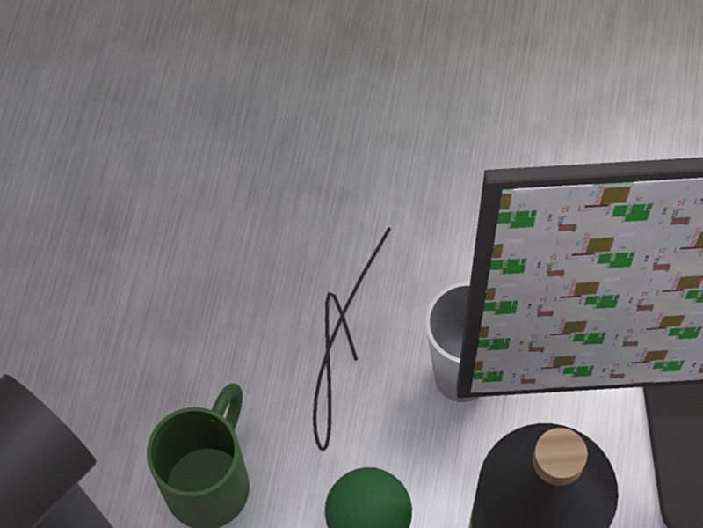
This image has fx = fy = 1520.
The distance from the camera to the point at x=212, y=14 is five feet.
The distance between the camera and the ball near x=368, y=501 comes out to four feet.
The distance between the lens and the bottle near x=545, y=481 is three feet.
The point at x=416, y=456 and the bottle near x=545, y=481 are one foot apart.
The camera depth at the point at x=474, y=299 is three feet.
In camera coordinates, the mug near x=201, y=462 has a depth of four feet.
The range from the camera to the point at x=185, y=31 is four feet.
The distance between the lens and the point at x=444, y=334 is four feet.
